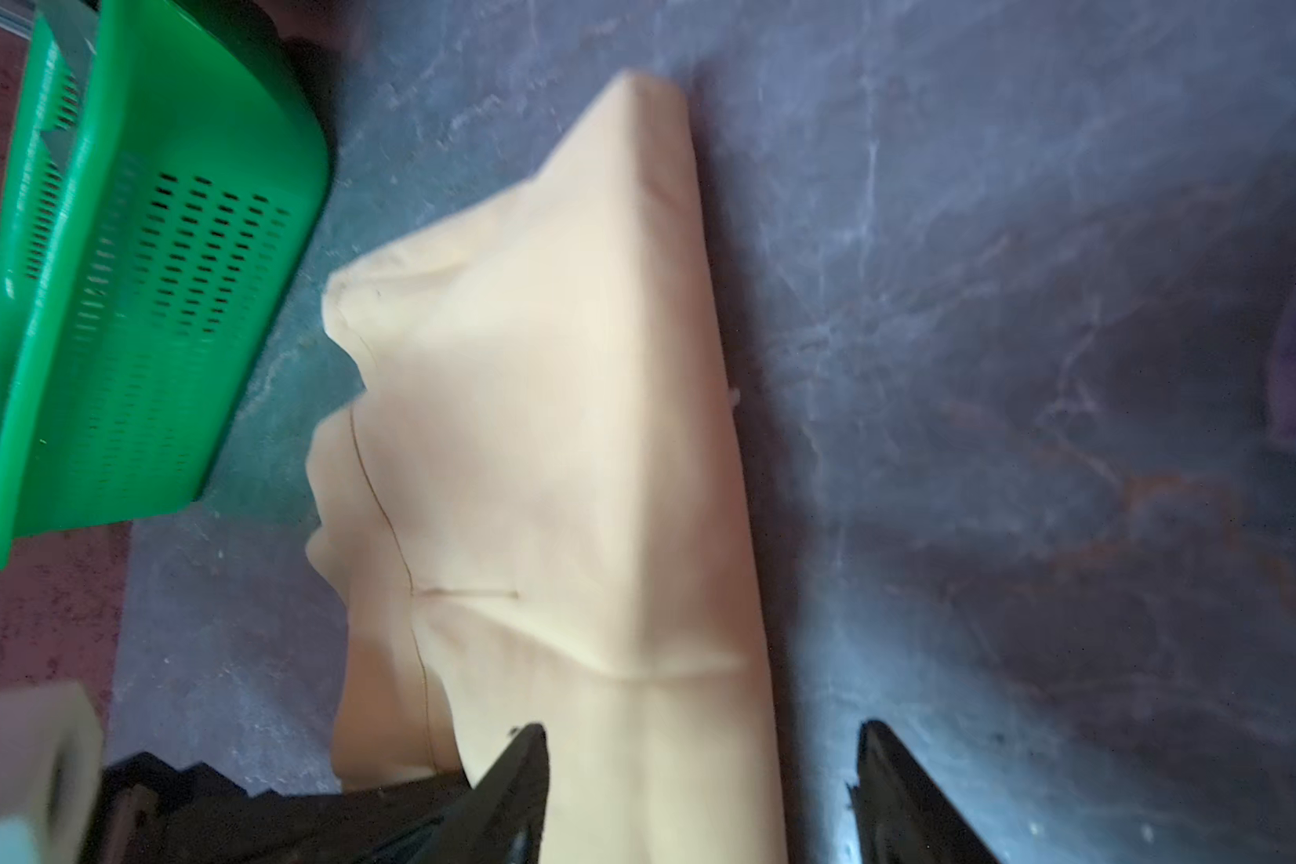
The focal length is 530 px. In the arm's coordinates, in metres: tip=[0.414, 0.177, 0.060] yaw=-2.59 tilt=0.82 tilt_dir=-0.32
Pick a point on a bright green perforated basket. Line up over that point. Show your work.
Bright green perforated basket: pixel (139, 285)
Spot straight below the gripper: (804, 697)
Error right in the image: about -0.331 m
Error up in the image: about 0.154 m
Image right, in the arm's axes = (cos(yaw), sin(yaw)) = (cos(-2.59), sin(-2.59)) = (-0.852, -0.524)
Image up, in the arm's axes = (-sin(yaw), cos(yaw)) = (0.524, -0.852)
Move = error right * image right + error up * image up = -0.331 * (-0.852, -0.524) + 0.154 * (0.524, -0.852) = (0.363, 0.042) m
Target = tip + move = (0.414, 0.177) + (0.363, 0.042) = (0.777, 0.219) m
Length of the move = sqrt(0.363^2 + 0.042^2) = 0.365 m
Lined up already (within 0.02 m)? 0.365 >= 0.02, so no
